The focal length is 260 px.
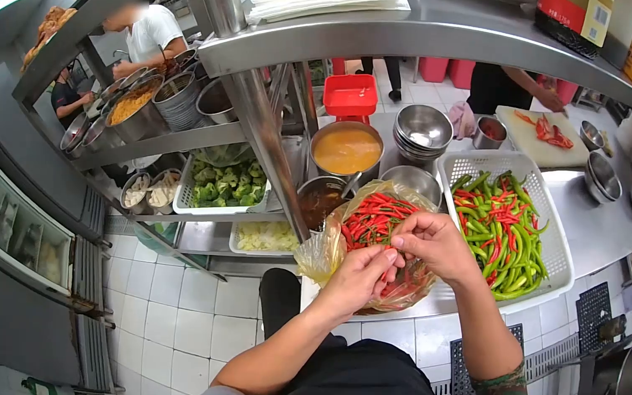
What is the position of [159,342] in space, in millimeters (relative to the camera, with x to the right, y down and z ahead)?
(-1034, 954, 1266)

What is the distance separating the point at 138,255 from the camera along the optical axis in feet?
5.136

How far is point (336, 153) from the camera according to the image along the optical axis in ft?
2.284

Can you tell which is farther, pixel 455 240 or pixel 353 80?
pixel 353 80

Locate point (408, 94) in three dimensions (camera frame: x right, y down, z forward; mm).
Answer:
(844, -945, 2127)

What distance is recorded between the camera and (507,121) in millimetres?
750

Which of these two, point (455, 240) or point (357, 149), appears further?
point (357, 149)

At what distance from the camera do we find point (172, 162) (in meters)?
0.884

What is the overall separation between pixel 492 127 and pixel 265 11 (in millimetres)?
834

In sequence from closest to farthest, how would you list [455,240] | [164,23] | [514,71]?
1. [455,240]
2. [514,71]
3. [164,23]

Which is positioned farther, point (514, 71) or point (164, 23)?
point (164, 23)

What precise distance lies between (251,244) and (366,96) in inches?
26.07

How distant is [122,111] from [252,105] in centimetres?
41.2

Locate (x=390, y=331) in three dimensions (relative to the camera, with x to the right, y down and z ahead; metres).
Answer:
(0.386, 0.708, 1.188)

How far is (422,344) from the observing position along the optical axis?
45.34 inches

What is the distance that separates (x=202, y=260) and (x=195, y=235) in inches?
10.34

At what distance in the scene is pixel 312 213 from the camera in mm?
623

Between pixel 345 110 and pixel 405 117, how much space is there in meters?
0.178

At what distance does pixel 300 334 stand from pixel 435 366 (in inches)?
51.58

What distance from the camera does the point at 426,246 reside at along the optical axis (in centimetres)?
29.8

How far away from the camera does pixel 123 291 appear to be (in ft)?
4.680

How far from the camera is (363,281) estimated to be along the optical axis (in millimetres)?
303

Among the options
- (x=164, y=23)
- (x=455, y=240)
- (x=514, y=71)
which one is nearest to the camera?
(x=455, y=240)
